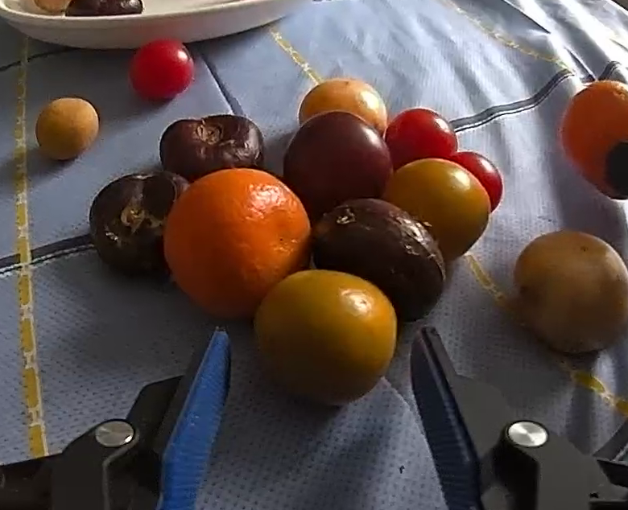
**whats closer to the camera point x=312, y=289 or the white oval plate at x=166, y=27**
point x=312, y=289

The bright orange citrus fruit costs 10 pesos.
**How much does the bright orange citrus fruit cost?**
It costs 10 pesos.

**what is distance between the yellow-orange fruit at x=327, y=337 and the dark plum at x=336, y=164**
0.073 m

**the depth at the yellow-orange fruit at x=327, y=337?**
0.116 m

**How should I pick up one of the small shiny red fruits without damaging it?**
Gently, with a light grip

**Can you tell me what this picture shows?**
A two-fingered gripper is reaching towards a cluster of assorted round fruits on a patterned cloth, with part of a white dish behind them.

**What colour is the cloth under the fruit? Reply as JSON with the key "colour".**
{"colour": "blue"}

**Looking at this photo, what's the depth of the dark plum at x=336, y=164?**
0.168 m

